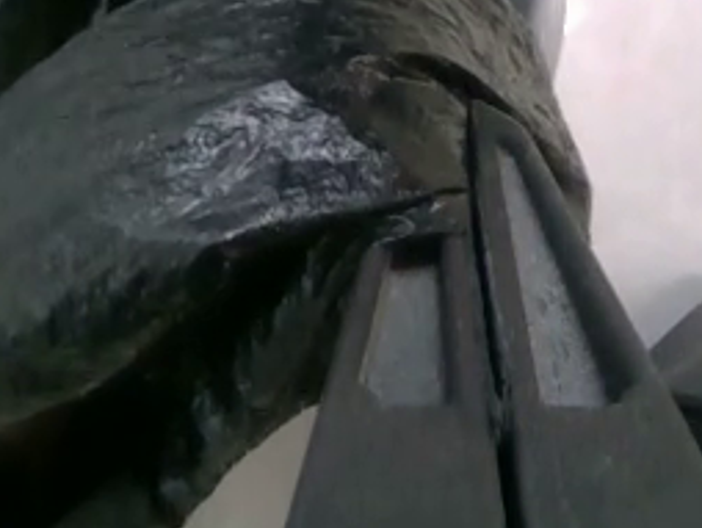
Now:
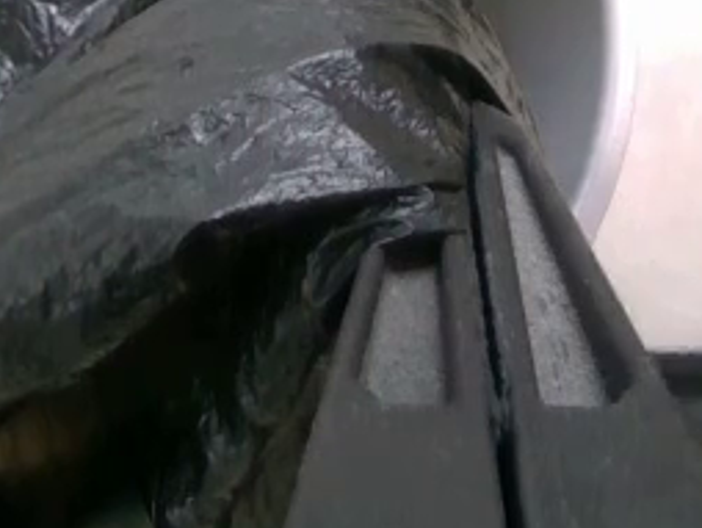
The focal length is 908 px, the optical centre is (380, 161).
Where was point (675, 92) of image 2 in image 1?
[631, 11]
